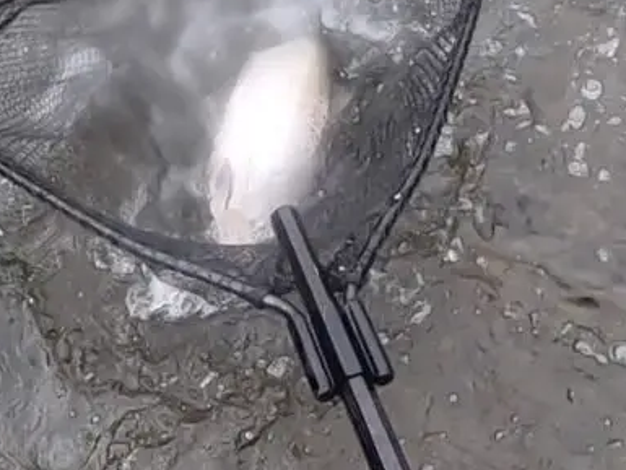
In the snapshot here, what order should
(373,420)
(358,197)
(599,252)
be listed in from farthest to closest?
1. (599,252)
2. (358,197)
3. (373,420)

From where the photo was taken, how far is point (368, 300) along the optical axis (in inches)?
153

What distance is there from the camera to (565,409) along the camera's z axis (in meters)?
3.69

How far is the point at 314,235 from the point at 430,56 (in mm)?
876

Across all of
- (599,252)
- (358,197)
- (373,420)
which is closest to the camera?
(373,420)

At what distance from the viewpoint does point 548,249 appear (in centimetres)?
403

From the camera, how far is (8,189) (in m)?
4.17

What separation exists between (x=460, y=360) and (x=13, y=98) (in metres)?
1.93

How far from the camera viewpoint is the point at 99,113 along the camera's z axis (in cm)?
411

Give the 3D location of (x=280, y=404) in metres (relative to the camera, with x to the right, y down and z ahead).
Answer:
(-0.12, 0.59, 3.68)

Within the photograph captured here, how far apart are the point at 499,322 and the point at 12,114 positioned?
1971 mm

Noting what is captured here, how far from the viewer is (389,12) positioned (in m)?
4.13

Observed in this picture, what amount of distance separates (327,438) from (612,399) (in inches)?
39.5

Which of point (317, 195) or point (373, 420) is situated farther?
point (317, 195)

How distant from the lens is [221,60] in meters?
4.30

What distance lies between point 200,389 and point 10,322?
2.59ft

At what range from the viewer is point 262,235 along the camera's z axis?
140 inches

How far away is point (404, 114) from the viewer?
3.58 metres

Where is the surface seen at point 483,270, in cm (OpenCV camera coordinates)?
(64, 13, 398)

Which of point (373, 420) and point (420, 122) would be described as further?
point (420, 122)

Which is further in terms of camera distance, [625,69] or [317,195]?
[625,69]

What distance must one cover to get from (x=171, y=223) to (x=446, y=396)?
1.16 metres

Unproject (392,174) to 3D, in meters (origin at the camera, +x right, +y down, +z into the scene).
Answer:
(0.26, -0.20, 3.37)
